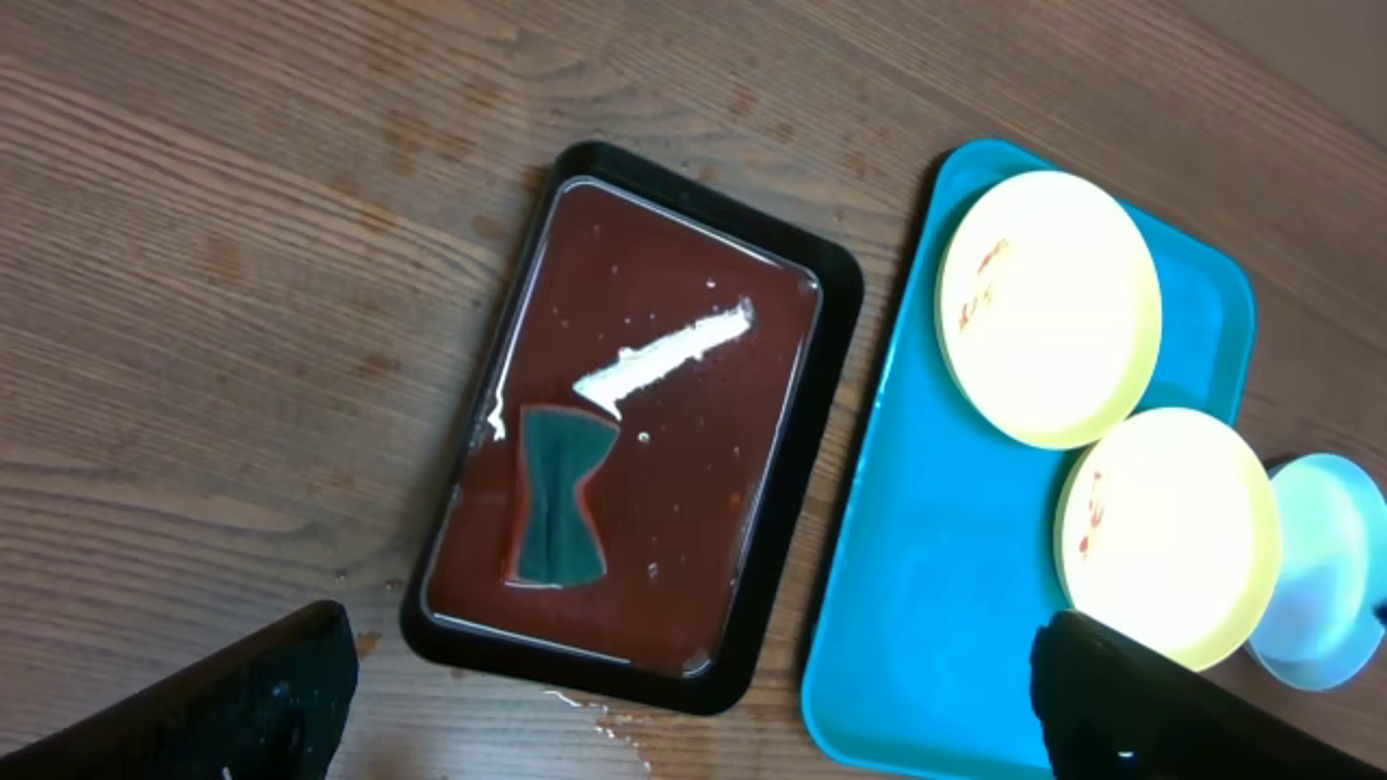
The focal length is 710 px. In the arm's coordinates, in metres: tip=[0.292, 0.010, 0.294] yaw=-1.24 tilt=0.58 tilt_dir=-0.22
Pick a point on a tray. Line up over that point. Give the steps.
Tray: at (941, 596)
Spot straight below the gripper: (512, 465)
Error right in the image ≈ 0.278 m
Error up in the image ≈ -0.091 m
Image right, in the arm's axes = (cos(yaw), sin(yaw)) = (cos(-1.24), sin(-1.24)) = (0.325, -0.946)
Image up, in the arm's axes = (-sin(yaw), cos(yaw)) = (0.946, 0.325)
Move = error right × image right + error up × image up = 0.278 × (0.325, -0.946) + (-0.091) × (0.946, 0.325) = (0.004, -0.293) m
New position = tip + move = (0.292, 0.010) + (0.004, -0.293) = (0.296, -0.283) m
Distance to move = √(0.004² + (-0.293)²) = 0.293 m
Lined up to begin with (within 0.02 m)? 0.293 ≥ 0.02, so no
